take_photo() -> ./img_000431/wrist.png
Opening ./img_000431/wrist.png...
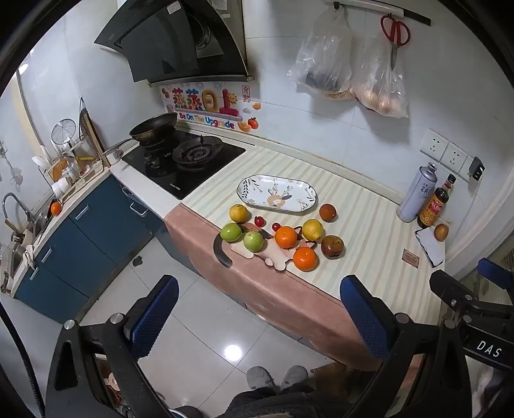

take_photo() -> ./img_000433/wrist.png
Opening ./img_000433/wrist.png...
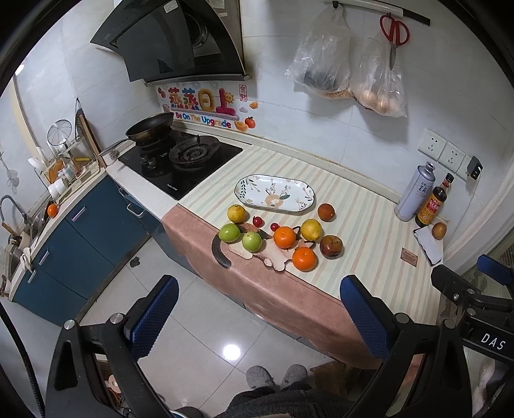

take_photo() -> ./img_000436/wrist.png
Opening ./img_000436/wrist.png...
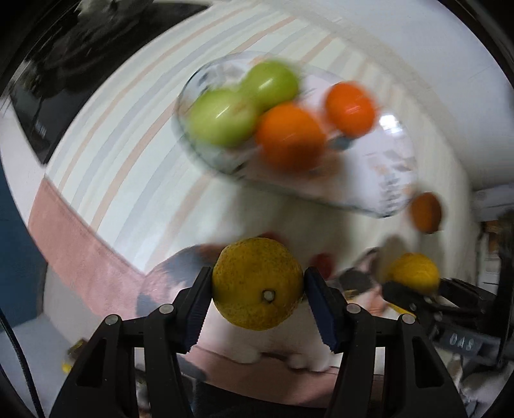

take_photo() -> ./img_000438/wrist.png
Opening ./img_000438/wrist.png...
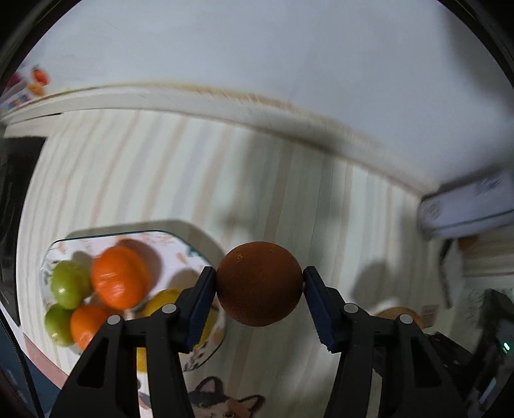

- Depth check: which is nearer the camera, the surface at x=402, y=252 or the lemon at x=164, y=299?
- the lemon at x=164, y=299
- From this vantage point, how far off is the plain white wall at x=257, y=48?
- 138 millimeters
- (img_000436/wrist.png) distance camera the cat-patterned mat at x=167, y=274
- 172 millimeters
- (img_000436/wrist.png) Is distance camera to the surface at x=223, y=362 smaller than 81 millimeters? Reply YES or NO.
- NO
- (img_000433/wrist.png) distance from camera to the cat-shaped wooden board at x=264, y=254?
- 561 millimeters
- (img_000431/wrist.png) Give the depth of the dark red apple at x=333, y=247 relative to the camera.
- 505 millimeters
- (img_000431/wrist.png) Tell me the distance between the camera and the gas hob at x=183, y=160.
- 849 millimeters
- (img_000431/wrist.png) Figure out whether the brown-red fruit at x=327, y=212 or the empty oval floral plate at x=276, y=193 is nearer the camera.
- the brown-red fruit
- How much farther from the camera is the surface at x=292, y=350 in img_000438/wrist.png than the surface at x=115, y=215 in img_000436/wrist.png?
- 48 millimeters
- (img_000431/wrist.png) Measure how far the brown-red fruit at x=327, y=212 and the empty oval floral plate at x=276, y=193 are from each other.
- 207 millimeters
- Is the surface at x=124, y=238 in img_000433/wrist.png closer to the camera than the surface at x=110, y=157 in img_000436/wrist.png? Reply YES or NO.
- NO
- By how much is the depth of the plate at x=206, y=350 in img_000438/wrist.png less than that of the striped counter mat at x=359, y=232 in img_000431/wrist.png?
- 421 millimeters
